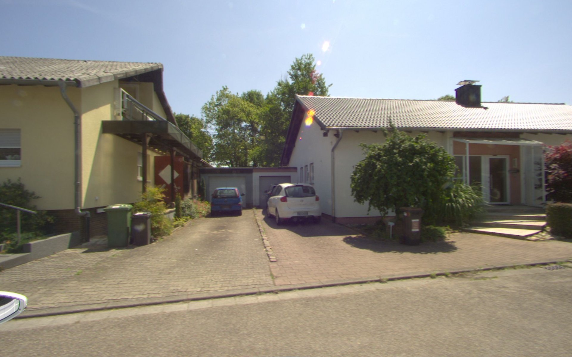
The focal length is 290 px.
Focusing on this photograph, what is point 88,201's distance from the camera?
27.1 ft

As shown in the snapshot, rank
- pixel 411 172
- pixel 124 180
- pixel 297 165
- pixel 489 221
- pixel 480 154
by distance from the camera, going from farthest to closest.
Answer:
1. pixel 297 165
2. pixel 480 154
3. pixel 124 180
4. pixel 489 221
5. pixel 411 172

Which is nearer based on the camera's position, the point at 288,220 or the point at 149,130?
the point at 149,130

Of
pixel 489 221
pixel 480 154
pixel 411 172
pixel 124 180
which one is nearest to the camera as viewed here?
pixel 411 172

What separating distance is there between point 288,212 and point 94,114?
682cm

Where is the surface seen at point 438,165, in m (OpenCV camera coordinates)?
(4.06, -0.47, 7.79)

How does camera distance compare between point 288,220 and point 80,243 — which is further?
point 288,220

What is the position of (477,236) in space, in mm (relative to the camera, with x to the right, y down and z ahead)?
(5648, 1484, 8663)

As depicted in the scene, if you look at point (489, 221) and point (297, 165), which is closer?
point (489, 221)

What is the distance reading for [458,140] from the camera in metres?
11.3

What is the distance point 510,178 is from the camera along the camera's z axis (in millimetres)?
12701

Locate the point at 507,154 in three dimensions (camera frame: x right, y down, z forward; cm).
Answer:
(949, -121, 1255)

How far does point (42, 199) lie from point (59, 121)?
2062 mm

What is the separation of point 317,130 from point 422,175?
25.1ft

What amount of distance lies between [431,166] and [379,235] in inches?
91.3

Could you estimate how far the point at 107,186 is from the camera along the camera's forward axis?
936 centimetres

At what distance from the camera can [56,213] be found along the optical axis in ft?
26.2

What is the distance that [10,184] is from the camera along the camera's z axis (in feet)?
24.8

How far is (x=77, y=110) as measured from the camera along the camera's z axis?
7.77m

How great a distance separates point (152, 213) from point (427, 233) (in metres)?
7.80

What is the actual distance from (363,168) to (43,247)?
8.20 meters

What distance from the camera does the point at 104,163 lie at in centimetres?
920

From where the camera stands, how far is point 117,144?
1012 cm
